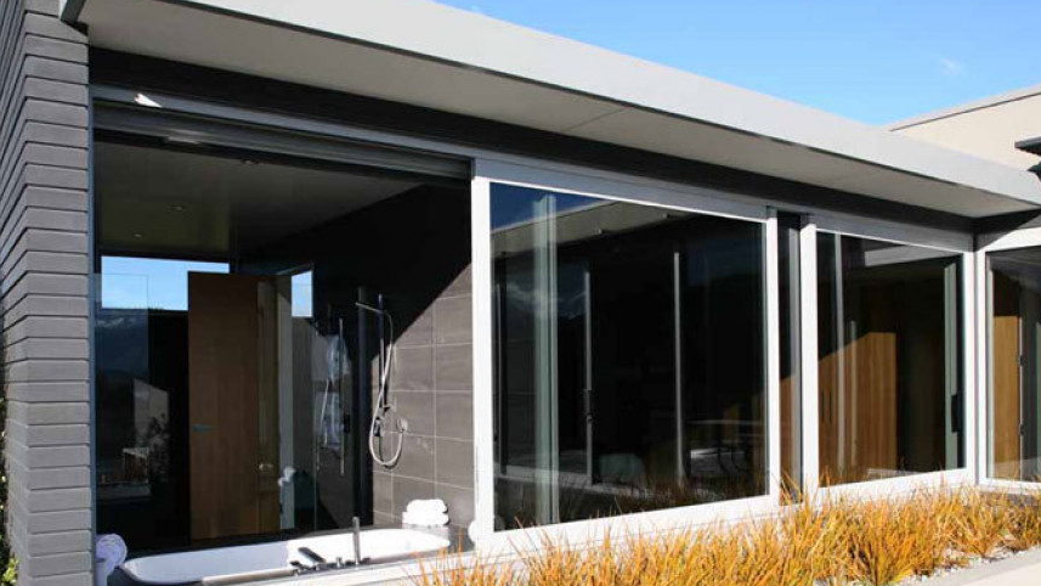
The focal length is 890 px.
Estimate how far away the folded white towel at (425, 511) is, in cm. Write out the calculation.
Endpoints: (401, 514), (448, 513)
True size ~ 30.8 cm
Size in pixels = sqrt((448 - 401)**2 + (514 - 513)**2) = 47 px
Depth = focal length * true size / size in pixels = 890 * 30.8 / 47 = 583.2 cm
